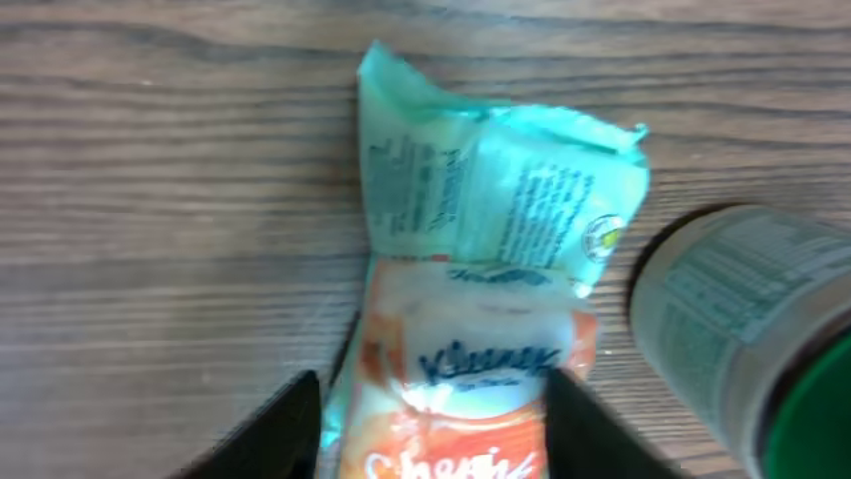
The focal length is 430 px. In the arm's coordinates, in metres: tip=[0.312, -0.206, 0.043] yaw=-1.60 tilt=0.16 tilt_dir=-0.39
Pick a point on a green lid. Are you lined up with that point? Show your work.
Green lid: pixel (807, 445)
Where the gripper would land: (422, 393)
Error right in the image: about 0.075 m
Error up in the image: about -0.002 m
Image right, in the arm's axes = (cos(yaw), sin(yaw)) = (cos(-1.60), sin(-1.60)) = (-0.029, -1.000)
Image up, in the arm's axes = (-sin(yaw), cos(yaw)) = (1.000, -0.029)
Move = error right * image right + error up * image up = 0.075 * (-0.029, -1.000) + (-0.002) * (1.000, -0.029) = (-0.004, -0.075) m
New position = tip + move = (0.312, -0.206) + (-0.004, -0.075) = (0.308, -0.281) m
Distance to move = sqrt((-0.004)^2 + (-0.075)^2) = 0.075 m
Lined up (within 0.02 m)? 0.075 >= 0.02, so no
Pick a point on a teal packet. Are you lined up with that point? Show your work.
Teal packet: pixel (507, 181)
Where the gripper would land: (422, 393)
Error right in the image: about 0.019 m
Error up in the image: about 0.045 m
Image right, in the arm's axes = (cos(yaw), sin(yaw)) = (cos(-1.60), sin(-1.60)) = (-0.029, -1.000)
Image up, in the arm's axes = (-sin(yaw), cos(yaw)) = (1.000, -0.029)
Move = error right * image right + error up * image up = 0.019 * (-0.029, -1.000) + 0.045 * (1.000, -0.029) = (0.044, -0.020) m
New position = tip + move = (0.312, -0.206) + (0.044, -0.020) = (0.356, -0.226) m
Distance to move = sqrt(0.044^2 + (-0.020)^2) = 0.048 m
Lined up (within 0.02 m)? 0.048 >= 0.02, so no
